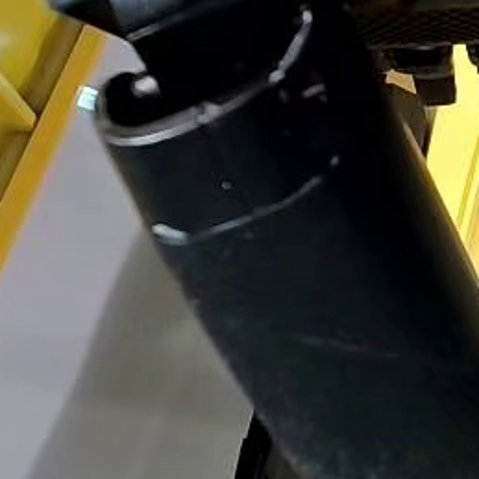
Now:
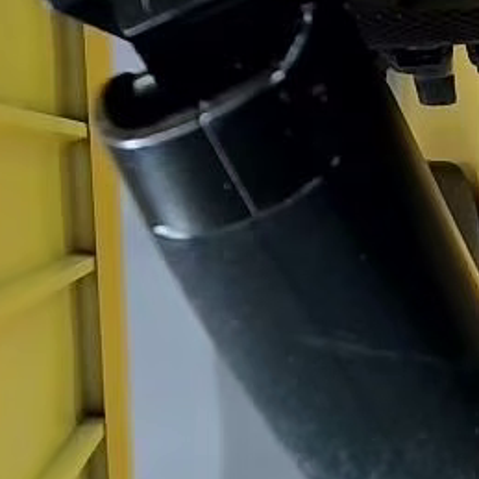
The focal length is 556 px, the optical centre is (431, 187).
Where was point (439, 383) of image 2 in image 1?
on the gripper
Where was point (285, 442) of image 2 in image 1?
on the gripper
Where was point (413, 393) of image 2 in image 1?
on the gripper
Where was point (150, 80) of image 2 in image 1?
on the gripper
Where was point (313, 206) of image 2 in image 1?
on the gripper
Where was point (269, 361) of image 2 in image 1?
on the gripper
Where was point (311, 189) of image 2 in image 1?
on the gripper
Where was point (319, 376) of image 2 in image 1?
on the gripper
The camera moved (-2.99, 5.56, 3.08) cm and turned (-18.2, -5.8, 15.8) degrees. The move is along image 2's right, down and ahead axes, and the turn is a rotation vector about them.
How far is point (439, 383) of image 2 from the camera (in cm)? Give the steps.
In image 1: it moves with the camera, so can't triangulate
Depth ≈ 7.3 cm
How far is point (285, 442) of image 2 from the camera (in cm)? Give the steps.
In image 1: it moves with the camera, so can't triangulate
Depth ≈ 7.4 cm
